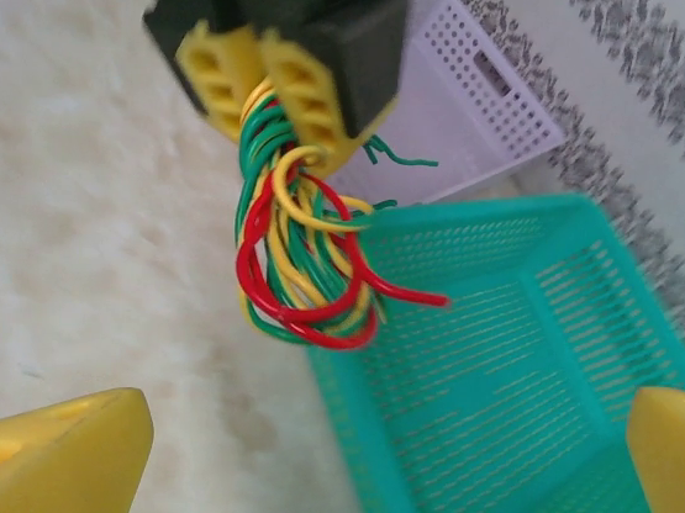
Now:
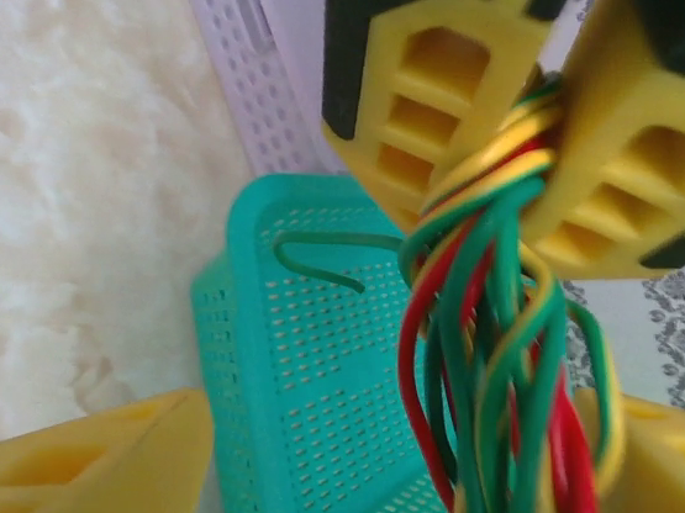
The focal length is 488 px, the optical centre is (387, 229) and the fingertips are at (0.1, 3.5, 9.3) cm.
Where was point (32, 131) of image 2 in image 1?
[169, 238]
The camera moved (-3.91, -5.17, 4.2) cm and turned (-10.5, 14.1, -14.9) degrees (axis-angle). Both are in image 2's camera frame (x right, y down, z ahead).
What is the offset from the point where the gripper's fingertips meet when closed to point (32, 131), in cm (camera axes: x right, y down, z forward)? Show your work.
Match in image 1: (169, 238)
Lens distortion: small
With the camera's turn undone = (169, 238) rotated by (10.5, -14.1, 14.9) degrees = (15, 57)
Shift in y = 57 - 131 = -74 px
Pixels from centre = 57 - 229 = -172 px
Depth = (focal length * move down - pixels from centre * move ahead) / shift = (488 * (-5.17) - (-172) * 4.2) / (-74) = (-2522.96 - (-722.4)) / (-74) = -1800.56 / (-74) = 24.3 cm
Right of the camera ≈ -18.0 cm
Down from the camera ≈ -5.0 cm
Offset = (right, down, depth) - fingertips = (-18.0, -5.0, 24.3) - (0.1, 3.5, 9.3) = (-18.1, -8.5, 15.0) cm
Is that point where the fingertips would close? no
